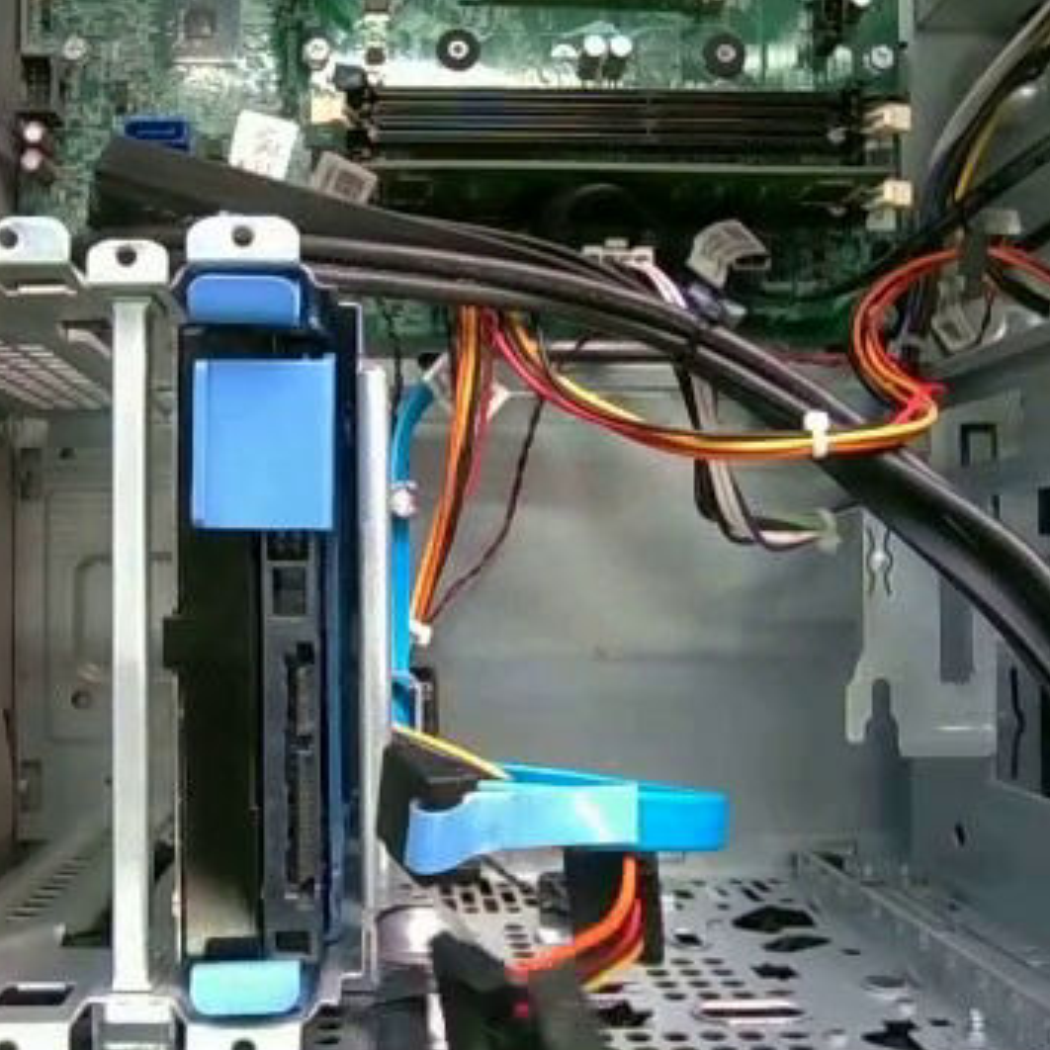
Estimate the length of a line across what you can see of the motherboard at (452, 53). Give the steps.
Real span ≈ 24.3 cm
Edges: (25, 53), (897, 53)
Apparent span = 897 - 25 = 872 px
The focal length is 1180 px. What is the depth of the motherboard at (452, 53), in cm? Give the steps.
Distance from the camera = focal length · real span / apparent span = 1180 · 24.3 / 872 = 32.9 cm
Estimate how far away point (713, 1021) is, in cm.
22.3
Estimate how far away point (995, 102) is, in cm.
31.4
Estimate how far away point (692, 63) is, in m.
0.327
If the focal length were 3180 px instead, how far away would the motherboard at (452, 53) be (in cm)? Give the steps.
Distance from the camera = focal length · real span / apparent span = 3180 · 24.3 / 872 = 88.6 cm
